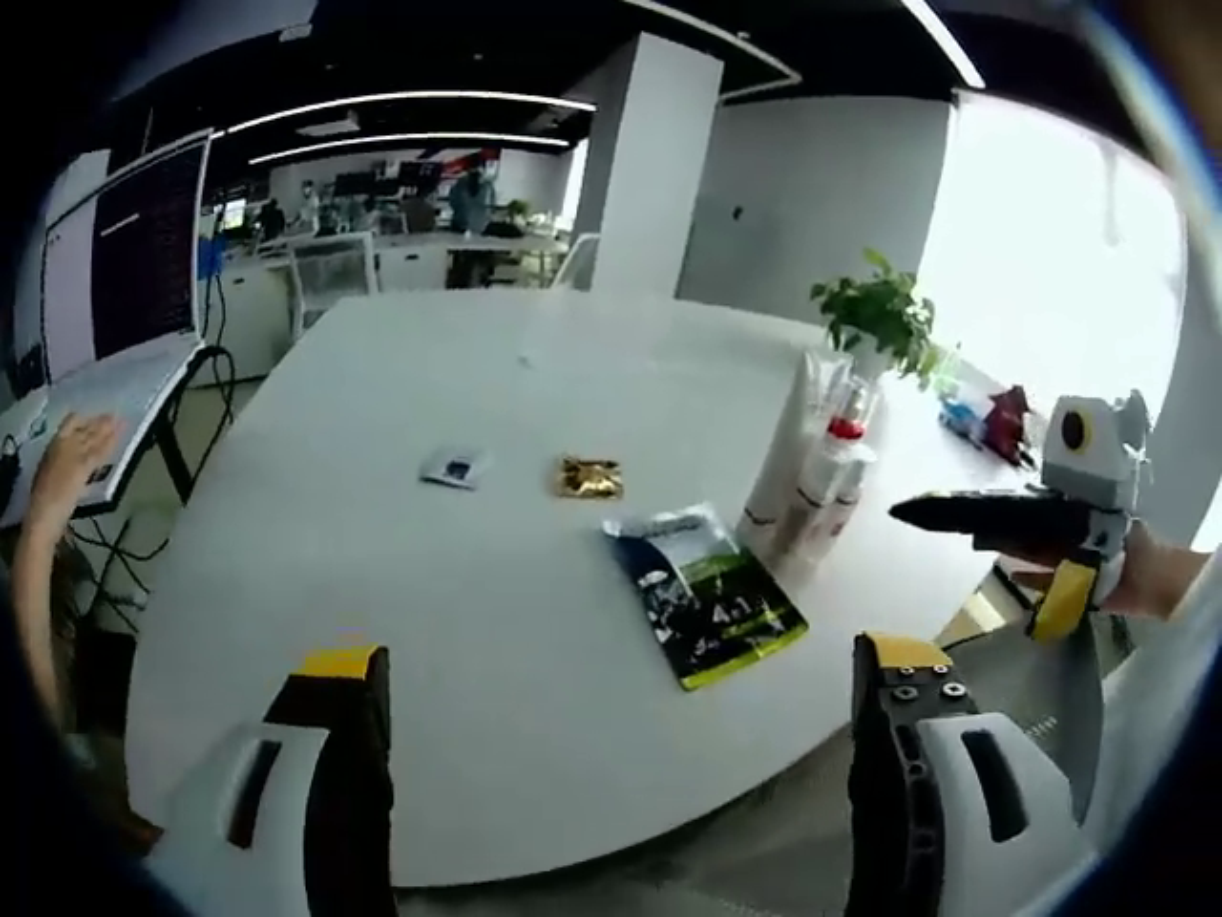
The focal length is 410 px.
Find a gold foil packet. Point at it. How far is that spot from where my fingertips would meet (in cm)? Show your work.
Where the fingertips would meet: at (611, 614), depth: about 12.4 cm
Gold foil packet: at (587, 478), depth: about 39.9 cm
Ahead = object depth - fingertip depth = 39.9 - 12.4 = 27.5 cm
Right of the fingertips: about -3.0 cm
Down from the fingertips: about -3.1 cm
Total distance = sqrt(ahead^2 + right^2 + down^2) = sqrt(27.5^2 + (-3.0)^2 + (-3.1)^2) = 27.8 cm
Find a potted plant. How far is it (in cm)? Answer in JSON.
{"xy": [881, 323], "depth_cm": 83.4}
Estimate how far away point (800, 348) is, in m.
1.08
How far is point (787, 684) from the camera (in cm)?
23.6
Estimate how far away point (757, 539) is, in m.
0.34
